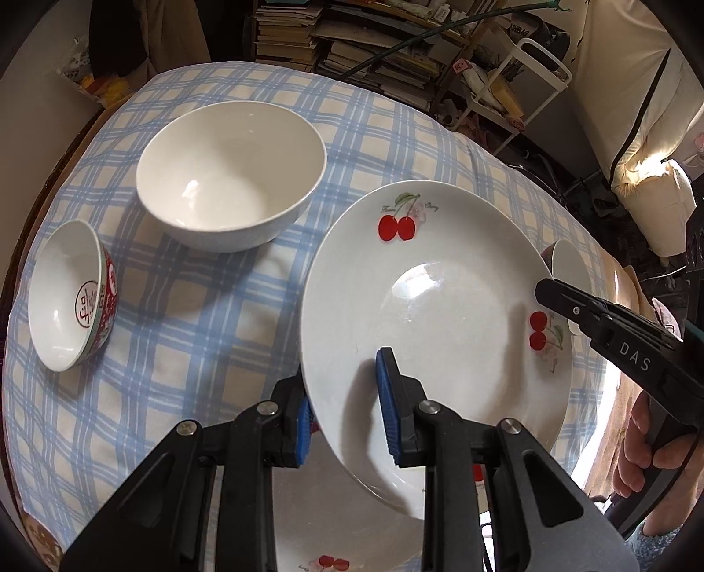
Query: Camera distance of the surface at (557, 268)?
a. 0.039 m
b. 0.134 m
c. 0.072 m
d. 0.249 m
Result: d
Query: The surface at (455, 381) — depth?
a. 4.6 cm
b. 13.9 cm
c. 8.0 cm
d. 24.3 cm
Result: b
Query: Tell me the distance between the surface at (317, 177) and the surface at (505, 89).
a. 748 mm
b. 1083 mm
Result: a
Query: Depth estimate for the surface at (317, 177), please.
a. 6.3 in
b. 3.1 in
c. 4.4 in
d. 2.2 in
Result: a
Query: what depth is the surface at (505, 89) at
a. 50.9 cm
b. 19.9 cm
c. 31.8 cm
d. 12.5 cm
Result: a
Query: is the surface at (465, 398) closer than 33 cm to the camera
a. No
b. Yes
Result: b
